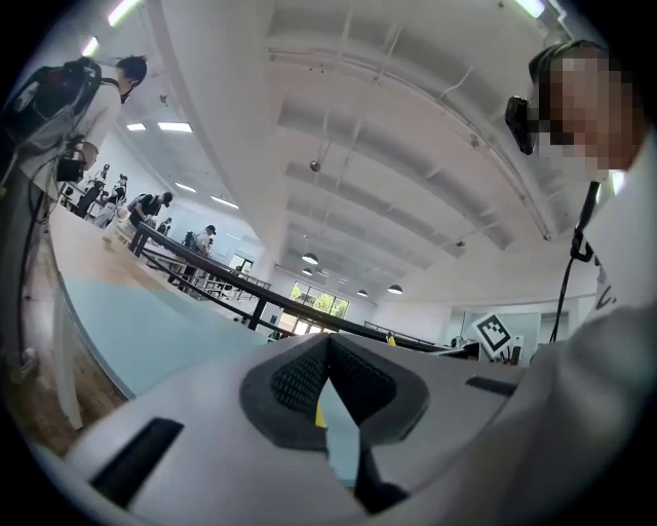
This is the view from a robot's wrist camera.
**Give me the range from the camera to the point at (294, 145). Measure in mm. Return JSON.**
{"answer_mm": 2692}

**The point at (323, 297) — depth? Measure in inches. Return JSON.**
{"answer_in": 239.0}

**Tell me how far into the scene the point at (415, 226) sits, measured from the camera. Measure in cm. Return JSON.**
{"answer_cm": 370.4}

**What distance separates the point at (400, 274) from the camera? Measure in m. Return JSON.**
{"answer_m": 5.848}

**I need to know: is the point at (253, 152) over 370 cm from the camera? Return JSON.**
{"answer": false}

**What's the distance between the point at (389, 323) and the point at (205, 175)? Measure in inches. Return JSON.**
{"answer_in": 315.8}

